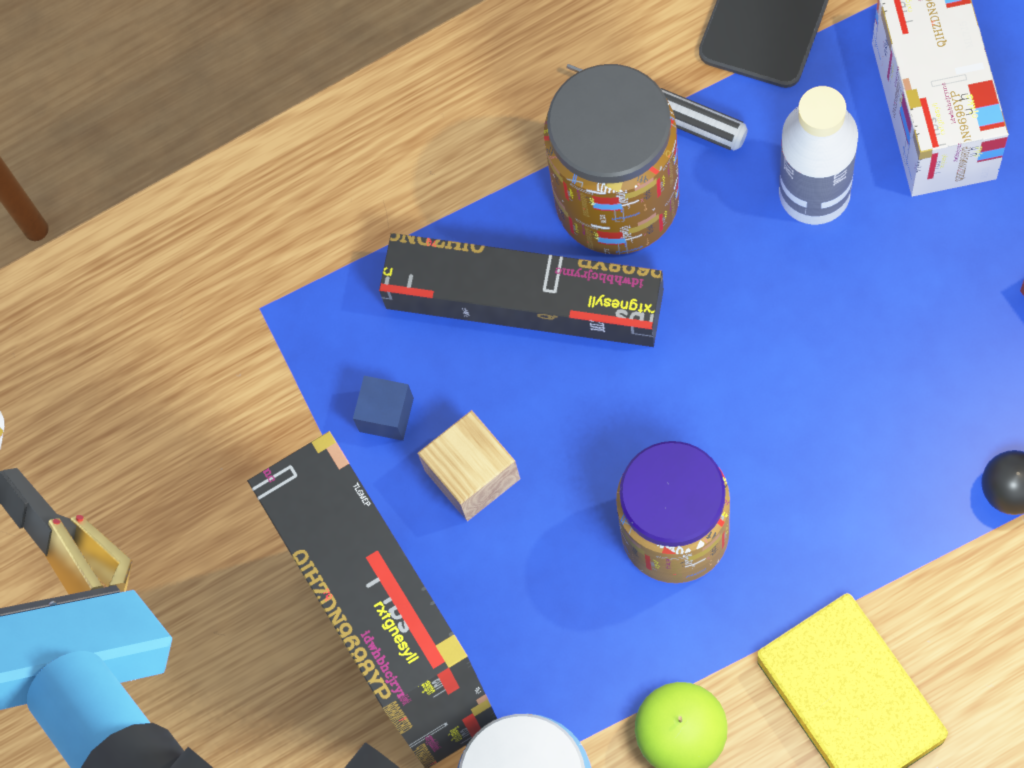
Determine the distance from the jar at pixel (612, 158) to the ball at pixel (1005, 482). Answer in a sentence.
distance from the jar at pixel (612, 158) to the ball at pixel (1005, 482) is roughly 0.33 metres
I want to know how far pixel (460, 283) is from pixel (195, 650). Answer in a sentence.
Pixel (460, 283) and pixel (195, 650) are 0.31 metres apart.
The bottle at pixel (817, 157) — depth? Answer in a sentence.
In this image, the depth of the bottle at pixel (817, 157) is roughly 1.62 metres.
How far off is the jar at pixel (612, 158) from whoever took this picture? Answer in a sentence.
The range from the camera to the jar at pixel (612, 158) is 1.59 metres.
